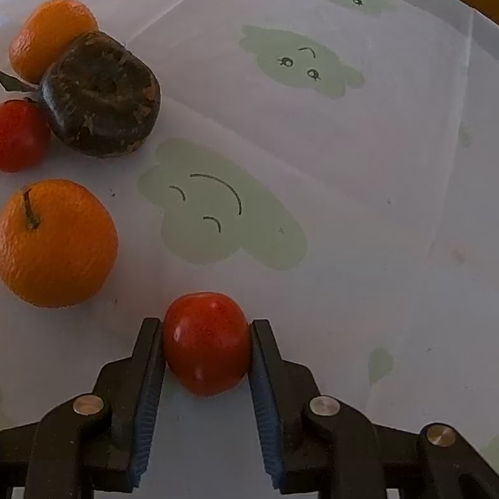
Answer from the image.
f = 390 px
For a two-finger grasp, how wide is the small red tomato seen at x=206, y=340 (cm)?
Approximately 2.5 cm.
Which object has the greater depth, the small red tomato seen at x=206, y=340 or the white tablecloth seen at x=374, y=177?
The white tablecloth.
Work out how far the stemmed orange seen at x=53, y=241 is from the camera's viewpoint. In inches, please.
Approximately 4.0 in.
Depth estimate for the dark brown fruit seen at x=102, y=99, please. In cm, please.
Approximately 12.9 cm.
